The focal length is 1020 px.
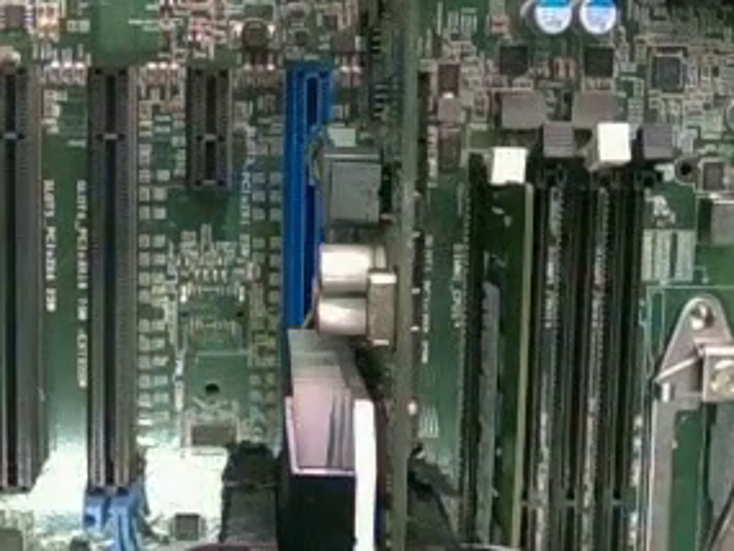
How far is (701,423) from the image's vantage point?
0.771 feet

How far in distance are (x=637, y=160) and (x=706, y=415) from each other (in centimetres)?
6.4

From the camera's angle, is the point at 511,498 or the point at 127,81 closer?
the point at 127,81

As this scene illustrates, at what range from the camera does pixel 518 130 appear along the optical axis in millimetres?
218

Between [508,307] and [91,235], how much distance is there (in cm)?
8.7

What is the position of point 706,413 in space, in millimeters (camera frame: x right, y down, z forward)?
(75, 30, 235)

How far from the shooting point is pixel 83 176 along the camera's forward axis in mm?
211

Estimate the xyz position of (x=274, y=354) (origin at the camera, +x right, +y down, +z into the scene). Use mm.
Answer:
(-20, 17, 222)

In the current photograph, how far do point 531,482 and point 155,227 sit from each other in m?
0.099

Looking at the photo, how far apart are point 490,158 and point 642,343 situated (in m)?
0.060

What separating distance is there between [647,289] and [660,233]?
0.013 metres

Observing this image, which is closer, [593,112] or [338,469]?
[338,469]

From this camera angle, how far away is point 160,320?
0.218 meters

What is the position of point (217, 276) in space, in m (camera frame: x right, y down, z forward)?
(-0.032, 0.000, 0.218)

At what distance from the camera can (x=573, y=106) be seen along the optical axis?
8.49 inches

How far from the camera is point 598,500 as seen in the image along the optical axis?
0.771ft

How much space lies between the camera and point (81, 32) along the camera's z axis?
0.676 feet

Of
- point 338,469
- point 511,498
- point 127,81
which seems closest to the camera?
point 338,469

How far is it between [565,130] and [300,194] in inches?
2.16

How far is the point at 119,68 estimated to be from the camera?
0.653 feet

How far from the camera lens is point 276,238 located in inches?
8.58

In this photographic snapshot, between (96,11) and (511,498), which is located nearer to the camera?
(96,11)

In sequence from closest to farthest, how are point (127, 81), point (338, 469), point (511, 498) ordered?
1. point (338, 469)
2. point (127, 81)
3. point (511, 498)
